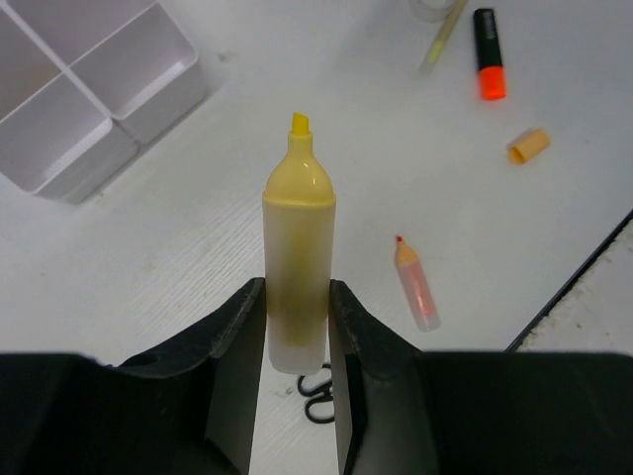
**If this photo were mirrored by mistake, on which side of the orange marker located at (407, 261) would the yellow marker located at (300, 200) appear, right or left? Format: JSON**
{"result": "right"}

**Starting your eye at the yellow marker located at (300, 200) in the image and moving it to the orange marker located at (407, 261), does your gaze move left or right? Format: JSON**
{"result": "right"}

